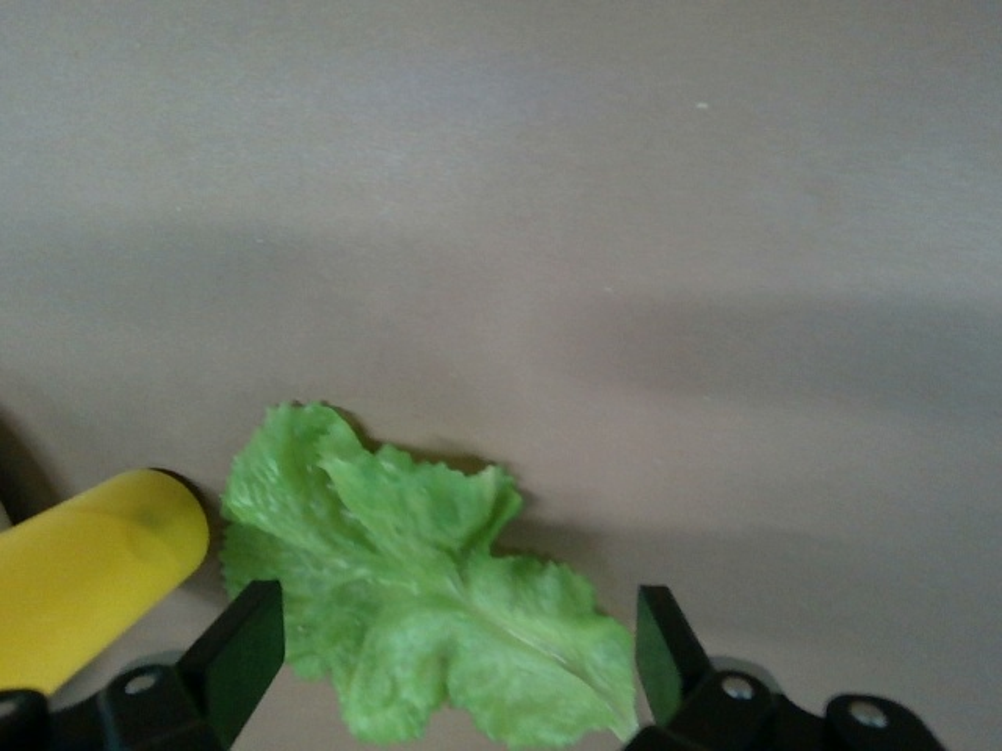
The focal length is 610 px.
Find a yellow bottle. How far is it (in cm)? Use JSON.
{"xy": [88, 564], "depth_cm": 18.1}
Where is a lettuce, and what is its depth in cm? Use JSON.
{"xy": [404, 610], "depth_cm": 21.3}
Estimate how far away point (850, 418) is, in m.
0.189
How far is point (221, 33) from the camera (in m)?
0.191
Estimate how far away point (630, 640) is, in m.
0.212
